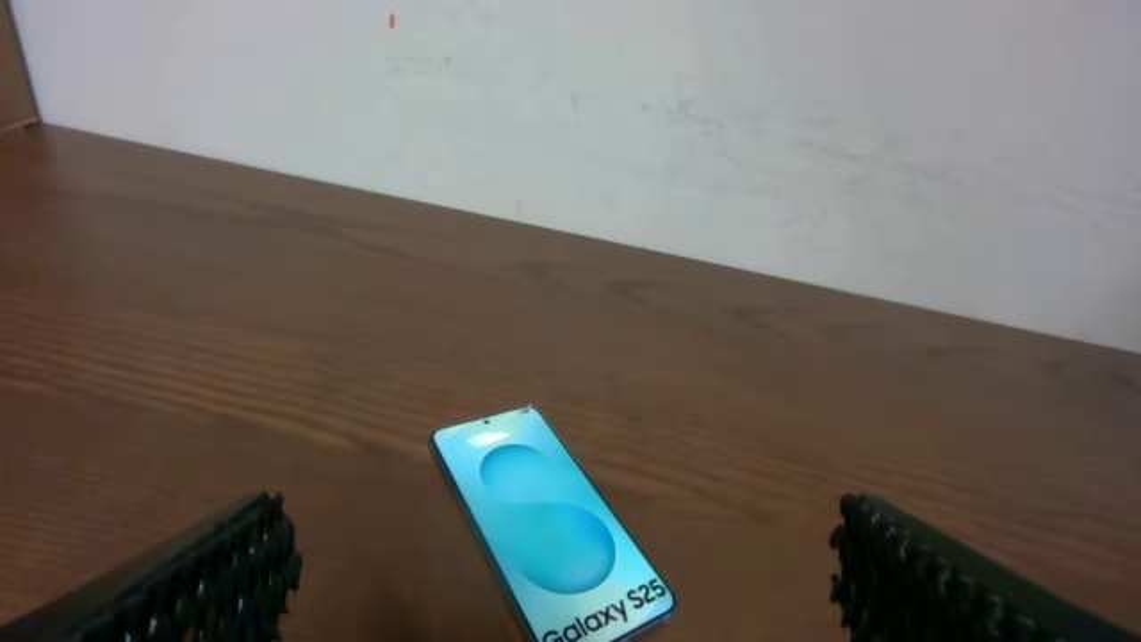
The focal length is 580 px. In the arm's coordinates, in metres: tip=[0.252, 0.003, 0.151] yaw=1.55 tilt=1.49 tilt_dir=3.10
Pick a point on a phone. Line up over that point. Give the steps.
Phone: at (555, 546)
Spot straight below the gripper: below the image
Offset right in the image ≈ 0.025 m
Offset up in the image ≈ 0.116 m
Image right, in the arm's axes = (cos(yaw), sin(yaw)) = (cos(1.55), sin(1.55)) = (0.021, 1.000)
Image up, in the arm's axes = (-sin(yaw), cos(yaw)) = (-1.000, 0.021)
Move = offset right × image right + offset up × image up = 0.025 × (0.021, 1.000) + 0.116 × (-1.000, 0.021) = (-0.115, 0.027) m
Target = tip + move = (0.252, 0.003) + (-0.115, 0.027) = (0.137, 0.030) m
Distance to move = √((-0.115)² + 0.027²) = 0.118 m
Lined up to begin with (within 0.02 m)? 0.118 ≥ 0.02, so no
